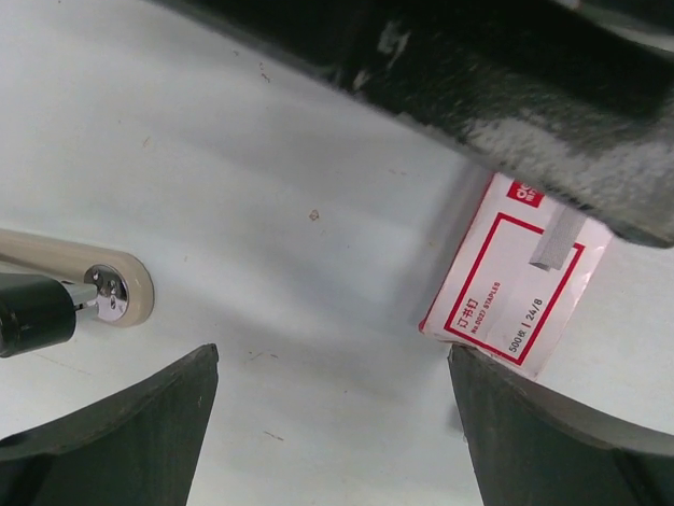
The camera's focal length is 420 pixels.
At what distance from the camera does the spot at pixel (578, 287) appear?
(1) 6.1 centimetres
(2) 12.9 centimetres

2

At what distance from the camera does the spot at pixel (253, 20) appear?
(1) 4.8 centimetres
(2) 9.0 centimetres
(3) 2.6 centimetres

1

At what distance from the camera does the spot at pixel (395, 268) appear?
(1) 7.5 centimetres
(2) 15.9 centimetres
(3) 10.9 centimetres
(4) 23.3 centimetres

2

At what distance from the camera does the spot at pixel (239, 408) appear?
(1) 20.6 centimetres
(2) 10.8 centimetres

1

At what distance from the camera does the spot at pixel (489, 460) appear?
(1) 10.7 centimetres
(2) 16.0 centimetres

1

